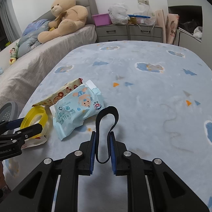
[request] Assess if the spot at [125, 45] is at a larger distance from the camera than the blue wipes packet located at [76, 107].
[reply] Yes.
[request] How far is the spot at [65, 179] away from the blue wipes packet located at [76, 107]? A rough figure will do.
[reply] 125 mm.
[request] Tell me how far it is between the spot at [125, 45] and the spot at [37, 158]. A rough figure will do.
[reply] 500 mm.
[request] camera to the spot at [61, 165] distance pls
A rough figure will do.
[reply] 62 mm.
[request] camera to the spot at [65, 179] distance pls
A rough figure will do.
[reply] 45 mm.
[request] From this vantage point, how far off is the spot at [181, 108]? A rough figure will do.
[reply] 155 mm.
[request] Quick one: depth of the spot at [171, 151]? A rough figure will do.
[reply] 114 mm.
